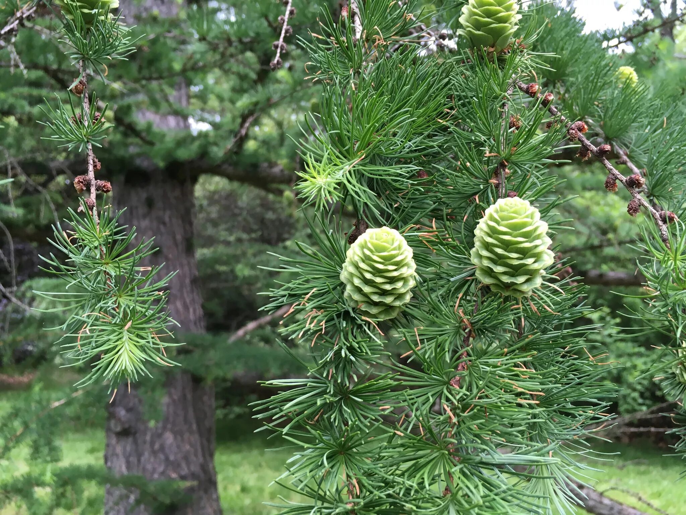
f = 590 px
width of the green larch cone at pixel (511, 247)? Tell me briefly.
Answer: Around 1.0 inches across.
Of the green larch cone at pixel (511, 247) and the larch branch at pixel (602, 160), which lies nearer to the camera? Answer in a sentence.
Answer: Pretty sure it's the green larch cone.
